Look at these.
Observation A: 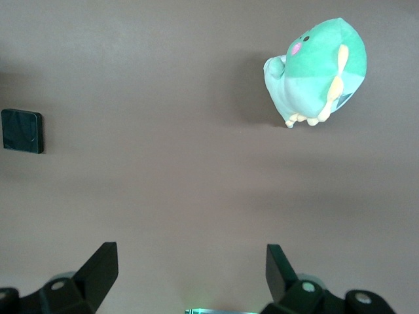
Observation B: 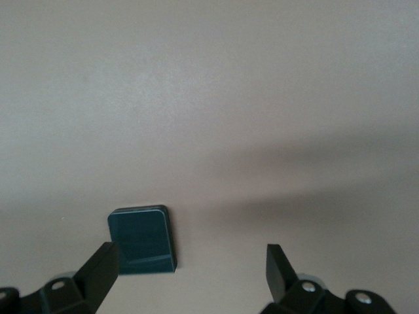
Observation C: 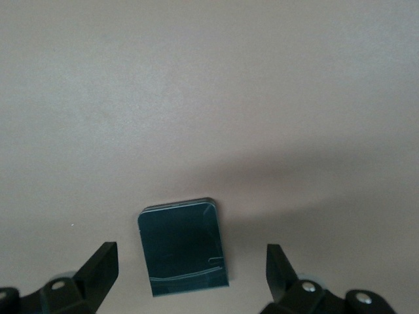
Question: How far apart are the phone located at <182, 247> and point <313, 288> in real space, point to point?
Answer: around 0.147 meters

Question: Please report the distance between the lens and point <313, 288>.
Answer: around 0.102 meters

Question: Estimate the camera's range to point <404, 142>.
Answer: around 0.233 meters

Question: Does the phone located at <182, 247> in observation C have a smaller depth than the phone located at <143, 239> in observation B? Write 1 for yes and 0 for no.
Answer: 1

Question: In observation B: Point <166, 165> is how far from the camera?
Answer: around 0.302 meters

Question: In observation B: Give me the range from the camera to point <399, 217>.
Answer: around 0.287 meters

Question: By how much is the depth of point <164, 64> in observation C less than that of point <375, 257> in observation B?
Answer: 0.068 meters

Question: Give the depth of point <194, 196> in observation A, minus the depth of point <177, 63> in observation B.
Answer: 0.274 meters

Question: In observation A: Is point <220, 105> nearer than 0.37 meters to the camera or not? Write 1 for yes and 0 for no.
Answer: 0

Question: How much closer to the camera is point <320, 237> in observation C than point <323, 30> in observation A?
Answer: 0.078 meters

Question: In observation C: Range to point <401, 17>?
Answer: around 0.223 meters

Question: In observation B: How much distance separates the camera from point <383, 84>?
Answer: around 0.266 meters

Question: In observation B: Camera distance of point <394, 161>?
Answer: around 0.278 meters

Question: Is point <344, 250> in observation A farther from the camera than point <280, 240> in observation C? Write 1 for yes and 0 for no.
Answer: 1

